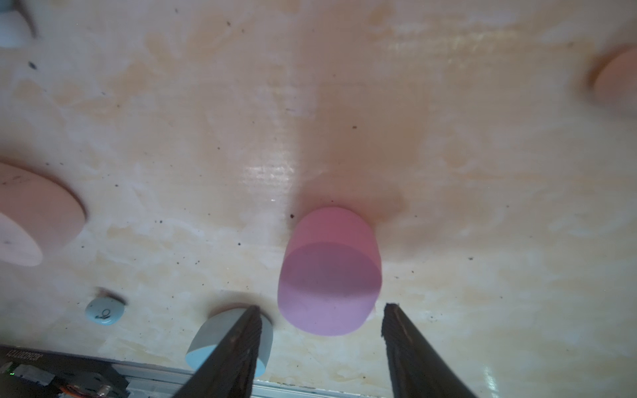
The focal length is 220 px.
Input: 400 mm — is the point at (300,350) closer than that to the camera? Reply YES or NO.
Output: YES.
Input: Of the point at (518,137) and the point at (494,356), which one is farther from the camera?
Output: Comparing how far the point at (494,356) and the point at (518,137) are from the camera, the farther is the point at (494,356).
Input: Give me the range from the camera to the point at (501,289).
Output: In this image, the depth of the point at (501,289) is roughly 112 mm.
